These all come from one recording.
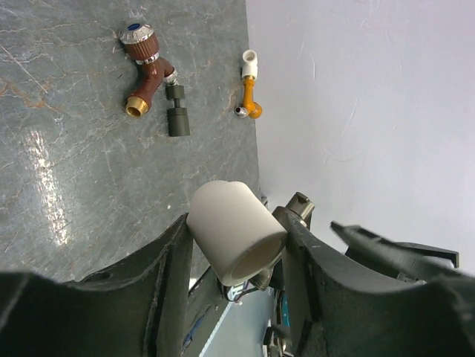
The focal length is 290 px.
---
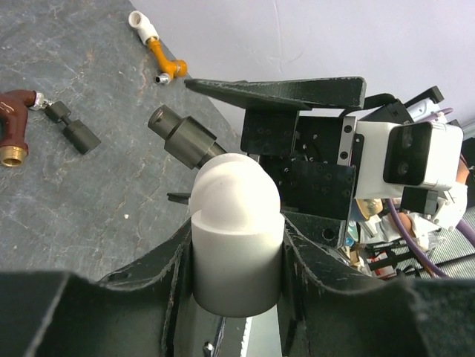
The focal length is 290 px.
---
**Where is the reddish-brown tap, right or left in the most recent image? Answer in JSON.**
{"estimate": "left"}

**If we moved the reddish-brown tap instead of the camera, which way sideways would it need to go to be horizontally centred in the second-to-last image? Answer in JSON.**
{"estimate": "right"}

